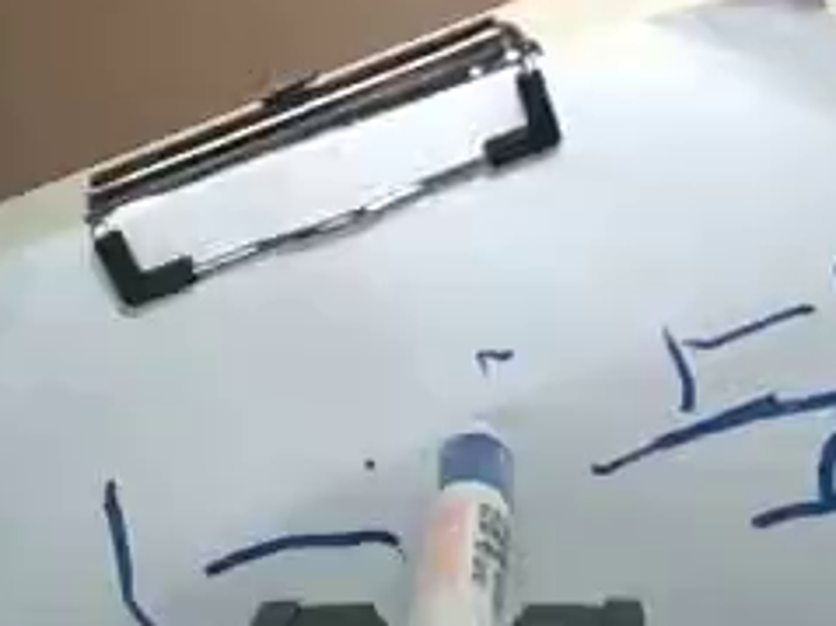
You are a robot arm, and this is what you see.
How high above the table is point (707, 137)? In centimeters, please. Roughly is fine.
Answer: 0
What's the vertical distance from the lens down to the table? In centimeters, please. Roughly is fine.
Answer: 28
